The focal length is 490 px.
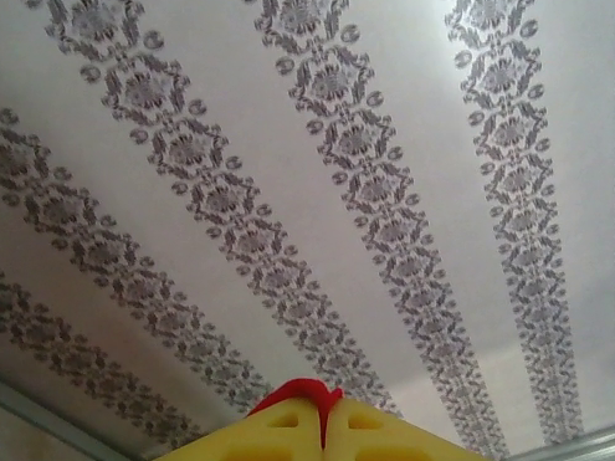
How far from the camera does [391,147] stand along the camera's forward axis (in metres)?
0.448

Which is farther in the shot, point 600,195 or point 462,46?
point 600,195

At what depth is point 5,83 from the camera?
1.223 ft

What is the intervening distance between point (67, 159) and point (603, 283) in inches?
24.49

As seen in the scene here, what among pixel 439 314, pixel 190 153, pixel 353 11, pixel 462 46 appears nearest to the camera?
pixel 353 11

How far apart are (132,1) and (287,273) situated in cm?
29.6

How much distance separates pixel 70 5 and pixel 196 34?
87 millimetres

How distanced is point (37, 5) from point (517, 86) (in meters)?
0.378

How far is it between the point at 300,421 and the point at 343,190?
15.72 inches

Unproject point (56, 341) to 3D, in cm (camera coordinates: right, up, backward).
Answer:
(-28.4, -12.6, -55.4)

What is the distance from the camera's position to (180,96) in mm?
394

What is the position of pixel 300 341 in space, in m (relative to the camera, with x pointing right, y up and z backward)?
(-0.009, -0.138, -0.608)

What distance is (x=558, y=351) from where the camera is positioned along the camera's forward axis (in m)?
0.688

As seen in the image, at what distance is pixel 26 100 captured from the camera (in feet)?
1.253

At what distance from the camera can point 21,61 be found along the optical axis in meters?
0.364

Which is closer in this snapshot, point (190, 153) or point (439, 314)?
point (190, 153)

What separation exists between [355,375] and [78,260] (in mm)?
386

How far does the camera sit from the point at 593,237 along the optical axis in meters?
0.553

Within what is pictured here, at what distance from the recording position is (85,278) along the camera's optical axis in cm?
50.3

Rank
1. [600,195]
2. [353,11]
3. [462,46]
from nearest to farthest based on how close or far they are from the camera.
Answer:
[353,11] < [462,46] < [600,195]

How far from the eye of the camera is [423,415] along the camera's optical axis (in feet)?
2.482

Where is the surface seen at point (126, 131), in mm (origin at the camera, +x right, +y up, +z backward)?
(-149, 82, -408)

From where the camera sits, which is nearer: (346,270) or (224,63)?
(224,63)
